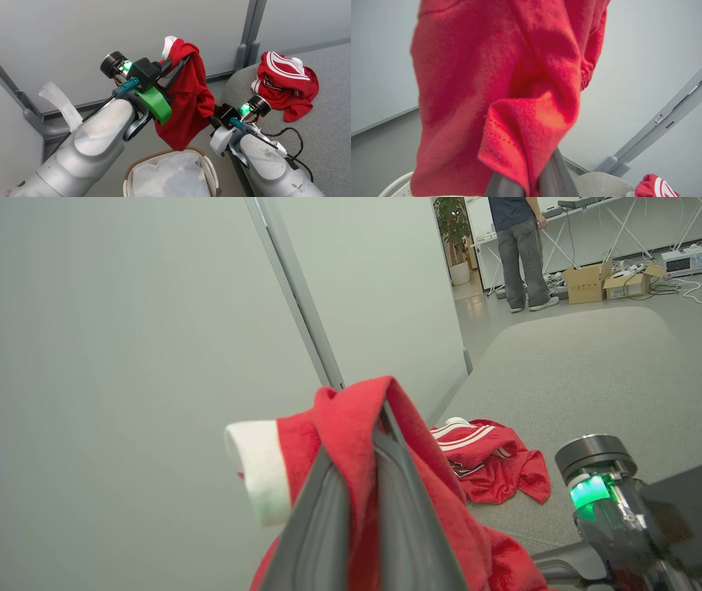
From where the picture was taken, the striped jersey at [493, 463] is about 47.3 centimeters away.
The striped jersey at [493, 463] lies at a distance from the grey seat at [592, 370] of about 41.0 centimeters.
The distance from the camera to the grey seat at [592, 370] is 64.3 centimeters.
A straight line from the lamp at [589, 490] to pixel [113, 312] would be 59.5 centimeters long.
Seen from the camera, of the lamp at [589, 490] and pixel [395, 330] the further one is pixel [395, 330].
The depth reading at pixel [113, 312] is 41.3 centimeters.
